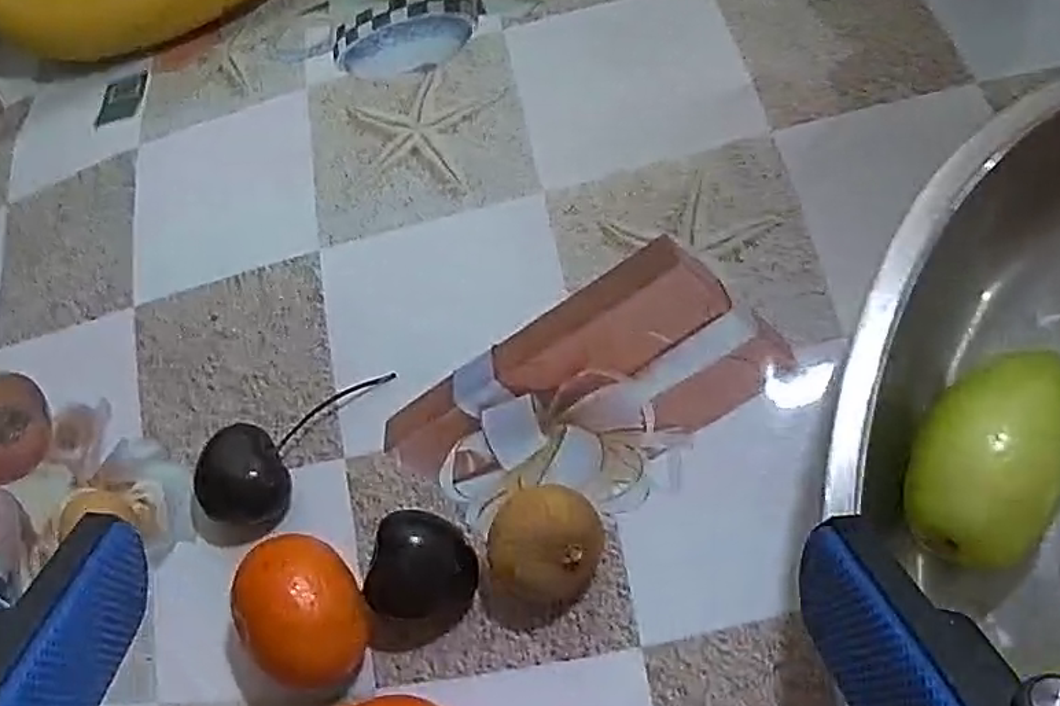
Question: If you widened the canvas to add room next to the green pear-shaped fruit at pixel (994,459) on the side away from the small brown fruit at pixel (545,544), which edge would you extend, right or left?
Answer: right

Question: If the wrist rolled 180 degrees so the camera is upside down, would the small brown fruit at pixel (545,544) show up to the left or right of the green pear-shaped fruit at pixel (994,459)?
Answer: right

